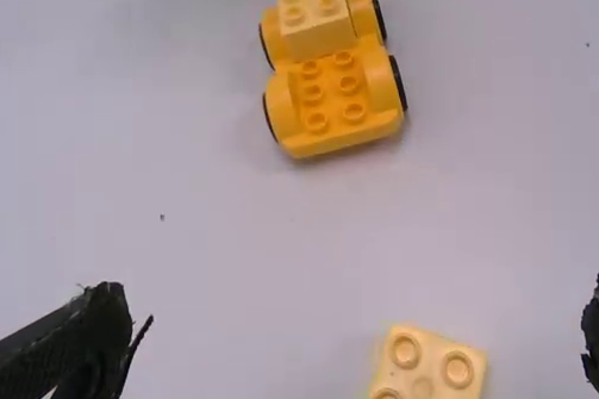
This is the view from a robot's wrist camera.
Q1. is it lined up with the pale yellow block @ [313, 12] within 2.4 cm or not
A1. No.

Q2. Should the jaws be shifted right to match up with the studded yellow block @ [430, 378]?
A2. Yes.

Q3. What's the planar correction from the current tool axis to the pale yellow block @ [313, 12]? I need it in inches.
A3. Go 0.7 in left and 1.3 in up.

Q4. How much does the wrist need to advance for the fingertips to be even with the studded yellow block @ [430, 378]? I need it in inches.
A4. Something like 0.8 in.

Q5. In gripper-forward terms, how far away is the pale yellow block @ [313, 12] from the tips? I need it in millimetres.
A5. 140 mm in the pointing direction.

